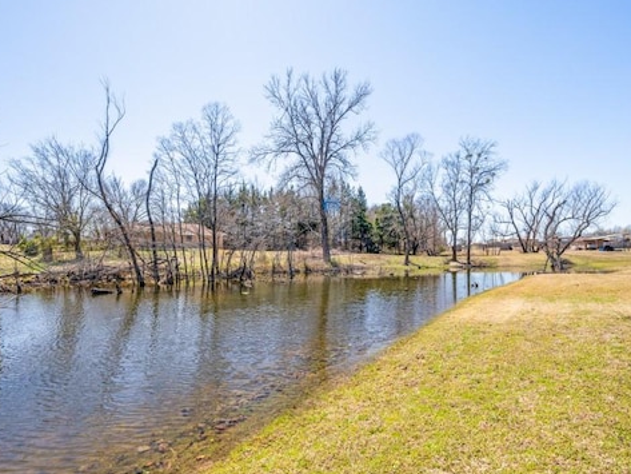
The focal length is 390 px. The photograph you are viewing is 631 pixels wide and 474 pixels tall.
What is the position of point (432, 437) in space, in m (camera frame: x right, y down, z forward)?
(1.39, 2.36, 4.37)

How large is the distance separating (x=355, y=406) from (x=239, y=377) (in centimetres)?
372

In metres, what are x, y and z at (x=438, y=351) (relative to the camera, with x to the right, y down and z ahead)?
(2.64, 2.46, 8.06)

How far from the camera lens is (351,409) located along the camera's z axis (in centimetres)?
573

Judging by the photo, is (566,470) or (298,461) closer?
(566,470)

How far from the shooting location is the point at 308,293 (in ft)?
77.8

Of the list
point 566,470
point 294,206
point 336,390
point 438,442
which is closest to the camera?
point 566,470

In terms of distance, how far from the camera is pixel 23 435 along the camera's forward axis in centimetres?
634

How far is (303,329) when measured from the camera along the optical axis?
44.2 feet

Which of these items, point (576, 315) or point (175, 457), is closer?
point (175, 457)

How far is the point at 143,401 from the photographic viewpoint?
7.53 meters

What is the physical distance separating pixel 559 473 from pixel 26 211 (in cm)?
717

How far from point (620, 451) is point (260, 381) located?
643 centimetres

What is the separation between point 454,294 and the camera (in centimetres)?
2209

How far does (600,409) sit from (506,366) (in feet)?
6.44

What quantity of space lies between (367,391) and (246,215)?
33170 millimetres

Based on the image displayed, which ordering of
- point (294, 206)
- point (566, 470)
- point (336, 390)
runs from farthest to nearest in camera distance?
1. point (294, 206)
2. point (336, 390)
3. point (566, 470)

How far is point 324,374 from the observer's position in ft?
28.0

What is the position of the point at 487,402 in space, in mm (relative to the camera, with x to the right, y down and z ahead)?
(2385, 2292, 5115)

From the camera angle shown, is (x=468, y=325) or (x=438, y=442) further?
(x=468, y=325)

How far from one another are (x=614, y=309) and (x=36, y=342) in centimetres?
1729

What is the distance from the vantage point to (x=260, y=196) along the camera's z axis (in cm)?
6547

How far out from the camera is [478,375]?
6215 millimetres
